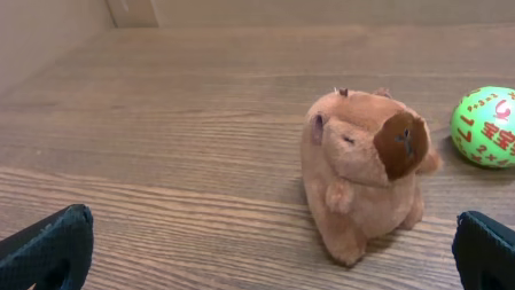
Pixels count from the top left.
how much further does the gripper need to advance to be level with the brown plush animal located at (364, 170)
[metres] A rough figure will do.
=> 0.10 metres
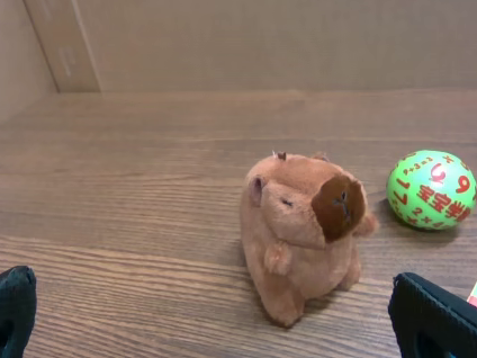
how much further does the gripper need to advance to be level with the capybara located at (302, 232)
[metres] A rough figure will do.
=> 0.10 metres
